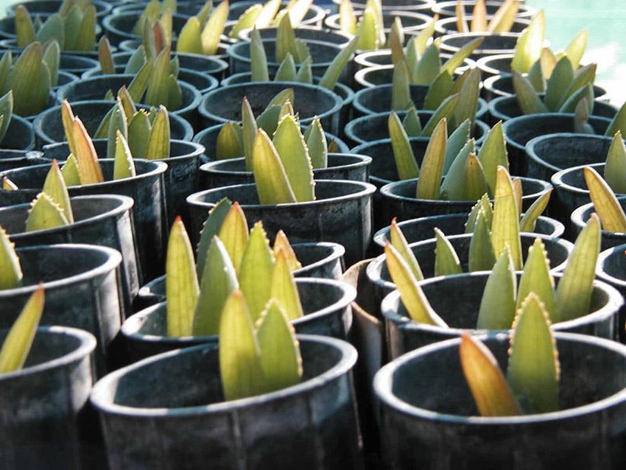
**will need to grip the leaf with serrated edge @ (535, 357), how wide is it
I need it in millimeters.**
~18 millimeters

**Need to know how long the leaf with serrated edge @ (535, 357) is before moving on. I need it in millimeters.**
~45 millimeters

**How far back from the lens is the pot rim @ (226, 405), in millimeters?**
~587 millimeters

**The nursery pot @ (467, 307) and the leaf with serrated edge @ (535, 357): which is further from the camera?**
The nursery pot

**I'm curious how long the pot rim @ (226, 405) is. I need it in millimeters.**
~101 millimeters

